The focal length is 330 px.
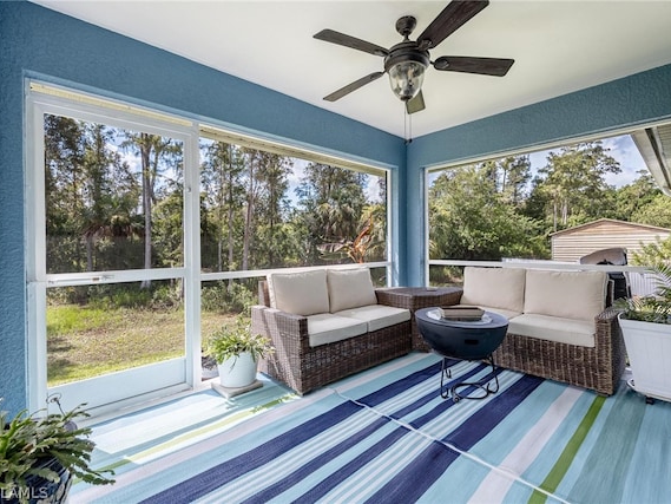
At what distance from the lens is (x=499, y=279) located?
354cm

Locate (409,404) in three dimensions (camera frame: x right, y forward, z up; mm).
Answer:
(563, 2450, -1149)

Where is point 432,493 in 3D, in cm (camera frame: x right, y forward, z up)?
(47, 157, -118)

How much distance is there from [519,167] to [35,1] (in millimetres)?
4450

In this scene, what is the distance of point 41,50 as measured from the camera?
2.12m

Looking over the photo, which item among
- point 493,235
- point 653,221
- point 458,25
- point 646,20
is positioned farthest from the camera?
point 493,235

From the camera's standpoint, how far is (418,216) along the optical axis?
4648 millimetres

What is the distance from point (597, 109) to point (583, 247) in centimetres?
136

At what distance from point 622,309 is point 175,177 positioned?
393cm

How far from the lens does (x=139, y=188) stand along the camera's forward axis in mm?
2629

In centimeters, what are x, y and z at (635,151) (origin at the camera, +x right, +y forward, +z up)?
(290, 309, 97)

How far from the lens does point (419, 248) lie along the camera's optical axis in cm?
466

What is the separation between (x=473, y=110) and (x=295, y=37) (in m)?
2.29

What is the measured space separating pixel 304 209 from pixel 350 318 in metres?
1.44

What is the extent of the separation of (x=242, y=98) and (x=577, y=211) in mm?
3573

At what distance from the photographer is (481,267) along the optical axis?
399 cm

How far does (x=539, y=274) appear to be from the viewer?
328 cm

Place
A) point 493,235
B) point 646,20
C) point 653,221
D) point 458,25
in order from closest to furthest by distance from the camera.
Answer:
1. point 458,25
2. point 646,20
3. point 653,221
4. point 493,235

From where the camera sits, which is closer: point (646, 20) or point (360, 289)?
point (646, 20)

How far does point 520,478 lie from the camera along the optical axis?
1.64 metres

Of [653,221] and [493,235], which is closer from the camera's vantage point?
[653,221]

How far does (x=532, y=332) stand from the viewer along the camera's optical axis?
2828 mm

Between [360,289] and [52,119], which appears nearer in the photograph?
[52,119]
